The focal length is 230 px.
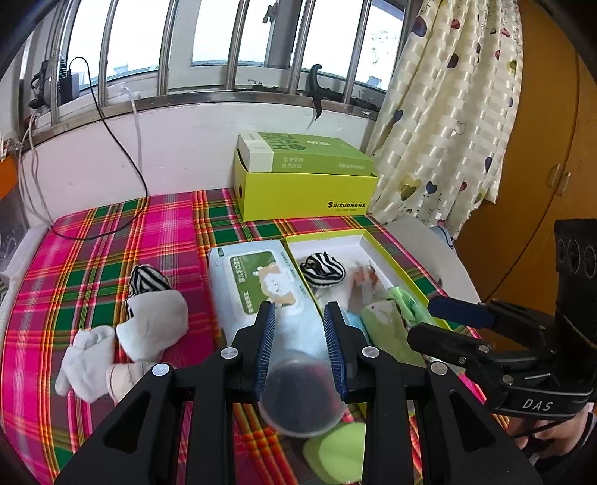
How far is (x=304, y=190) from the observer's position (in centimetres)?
40.1

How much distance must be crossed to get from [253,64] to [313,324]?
1.870 ft

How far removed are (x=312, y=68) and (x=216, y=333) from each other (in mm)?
597

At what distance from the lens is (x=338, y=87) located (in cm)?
49.6

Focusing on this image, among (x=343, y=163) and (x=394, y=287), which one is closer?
(x=394, y=287)

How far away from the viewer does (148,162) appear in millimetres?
382

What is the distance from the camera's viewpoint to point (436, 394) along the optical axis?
51 mm

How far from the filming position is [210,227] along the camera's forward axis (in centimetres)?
37.8

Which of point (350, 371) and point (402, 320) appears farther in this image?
point (402, 320)

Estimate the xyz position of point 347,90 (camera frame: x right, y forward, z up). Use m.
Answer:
(0.121, 0.450, 0.387)

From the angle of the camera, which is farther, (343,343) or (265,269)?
(265,269)

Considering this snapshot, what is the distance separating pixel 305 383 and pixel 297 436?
0.147 ft

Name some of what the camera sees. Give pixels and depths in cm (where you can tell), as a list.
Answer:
- curtain (447, 130): 43.6 cm
- yellow shoebox (306, 197): 41.4 cm
- wipes pack (261, 283): 21.6 cm
- black cable (123, 149)
- clear cup (302, 391)

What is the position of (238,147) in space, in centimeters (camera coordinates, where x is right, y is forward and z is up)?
(-11.9, 42.5, 21.1)

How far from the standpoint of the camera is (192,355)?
8.18 inches

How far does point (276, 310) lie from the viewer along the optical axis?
195 mm

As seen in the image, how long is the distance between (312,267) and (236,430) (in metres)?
0.211

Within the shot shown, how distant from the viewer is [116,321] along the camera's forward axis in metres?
0.209
